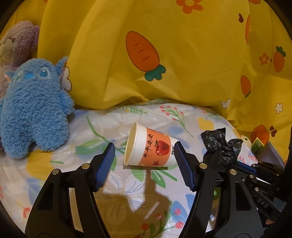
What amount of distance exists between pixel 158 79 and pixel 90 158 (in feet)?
0.927

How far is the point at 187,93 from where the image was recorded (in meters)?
0.339

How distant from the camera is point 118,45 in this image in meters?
0.204

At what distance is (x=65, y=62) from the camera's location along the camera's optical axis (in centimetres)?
17.8

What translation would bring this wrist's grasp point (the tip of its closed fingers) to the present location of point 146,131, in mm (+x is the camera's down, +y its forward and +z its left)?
(-13, 34, -4)

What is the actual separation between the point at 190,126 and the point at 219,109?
0.205 meters

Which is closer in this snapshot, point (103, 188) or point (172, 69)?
point (103, 188)

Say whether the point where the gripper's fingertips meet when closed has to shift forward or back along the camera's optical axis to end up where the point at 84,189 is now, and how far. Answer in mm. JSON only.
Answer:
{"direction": "back", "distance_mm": 80}

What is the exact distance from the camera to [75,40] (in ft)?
0.458

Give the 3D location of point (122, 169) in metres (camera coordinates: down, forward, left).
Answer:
(0.088, 0.169, 0.037)

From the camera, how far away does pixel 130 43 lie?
0.231 metres

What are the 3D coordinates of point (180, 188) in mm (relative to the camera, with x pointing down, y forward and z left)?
(125, 158, -64)

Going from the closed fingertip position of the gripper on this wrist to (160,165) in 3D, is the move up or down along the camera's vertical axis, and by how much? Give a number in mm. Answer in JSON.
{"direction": "down", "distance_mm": 42}

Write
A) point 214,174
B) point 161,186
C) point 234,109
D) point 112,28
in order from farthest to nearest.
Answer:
point 234,109
point 161,186
point 112,28
point 214,174

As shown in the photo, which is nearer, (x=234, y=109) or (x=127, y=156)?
(x=127, y=156)

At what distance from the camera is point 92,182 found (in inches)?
2.44

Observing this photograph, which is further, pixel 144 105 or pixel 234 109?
pixel 234 109

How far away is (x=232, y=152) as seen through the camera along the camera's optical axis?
12.0cm

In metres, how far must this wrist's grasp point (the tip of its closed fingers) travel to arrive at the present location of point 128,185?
0.078

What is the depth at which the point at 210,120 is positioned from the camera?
34.3 centimetres

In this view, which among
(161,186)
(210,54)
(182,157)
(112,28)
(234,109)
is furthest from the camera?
(234,109)

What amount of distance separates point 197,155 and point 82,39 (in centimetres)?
33.3

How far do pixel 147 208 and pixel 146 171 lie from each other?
6.8 centimetres

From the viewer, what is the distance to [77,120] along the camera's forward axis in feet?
0.705

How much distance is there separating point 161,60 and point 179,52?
6.0cm

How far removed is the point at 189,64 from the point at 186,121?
17.0 centimetres

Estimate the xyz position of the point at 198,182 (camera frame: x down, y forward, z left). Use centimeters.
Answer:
(4.6, 6.1, -3.8)
